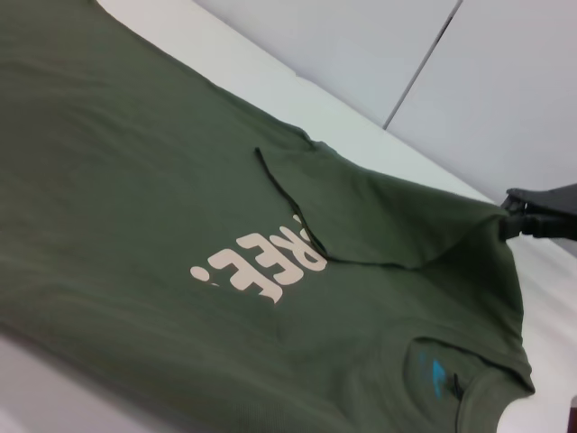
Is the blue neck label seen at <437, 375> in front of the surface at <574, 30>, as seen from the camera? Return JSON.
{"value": true}
